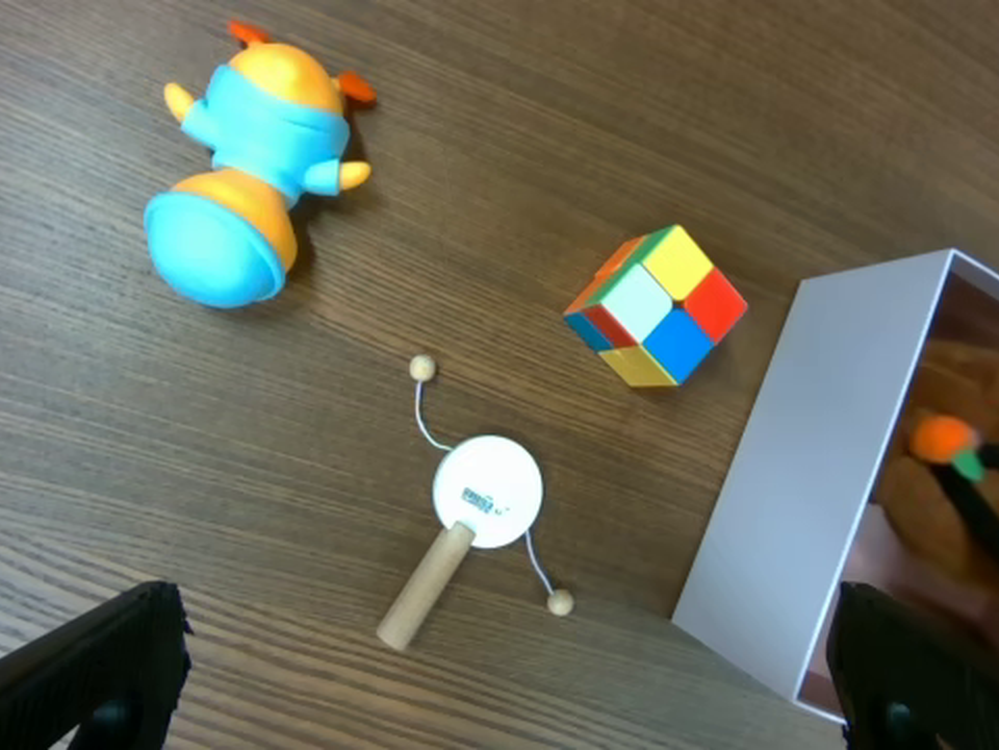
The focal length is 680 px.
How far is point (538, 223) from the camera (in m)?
0.321
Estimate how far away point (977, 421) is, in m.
0.287
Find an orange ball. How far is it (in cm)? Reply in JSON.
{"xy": [941, 436], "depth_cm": 28.8}
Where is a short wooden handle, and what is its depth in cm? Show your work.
Position in the image: (438, 565)
Endpoints: (388, 644), (463, 525)
Span in the image = √((463 − 388)² + (644 − 525)²) = 141 px
True span ≈ 5.8 cm
Distance from the camera = focal length × true span ÷ span in the image = 680 × 5.8 ÷ 141 = 28.0 cm
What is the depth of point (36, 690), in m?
0.066
